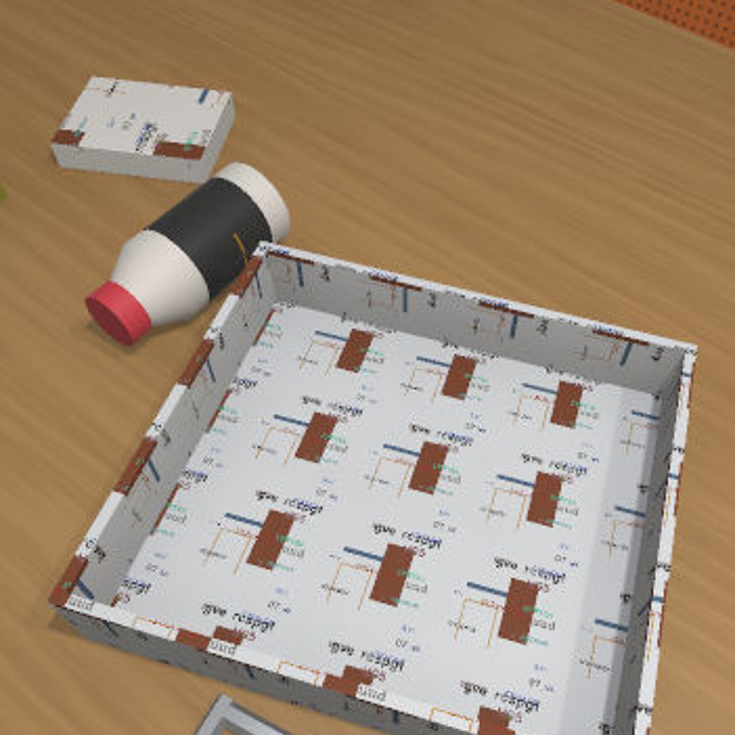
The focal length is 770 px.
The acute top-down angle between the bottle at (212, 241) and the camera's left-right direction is 53°.
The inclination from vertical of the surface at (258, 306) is 1°.
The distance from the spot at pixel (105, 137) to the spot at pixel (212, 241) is 14 centimetres.
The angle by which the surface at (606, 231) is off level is 0°.
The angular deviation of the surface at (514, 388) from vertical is 90°.
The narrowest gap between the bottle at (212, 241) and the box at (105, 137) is 3 centimetres.
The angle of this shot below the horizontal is 52°.
